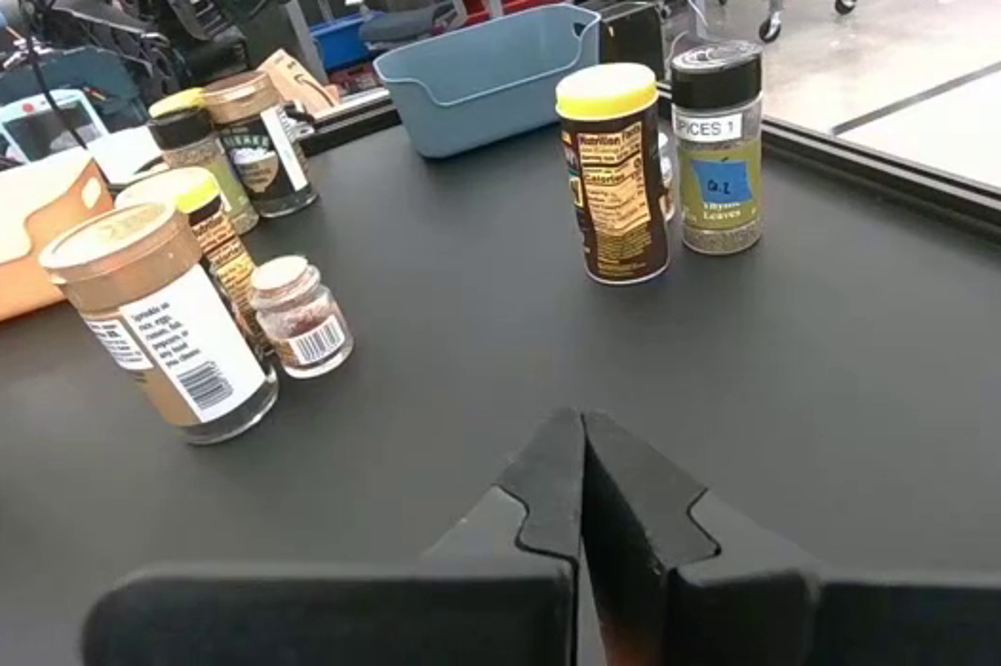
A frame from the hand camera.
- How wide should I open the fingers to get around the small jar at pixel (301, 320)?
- 38 mm
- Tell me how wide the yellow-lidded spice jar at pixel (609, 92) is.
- Approximately 46 mm.
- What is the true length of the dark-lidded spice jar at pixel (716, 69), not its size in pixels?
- Around 108 mm long.
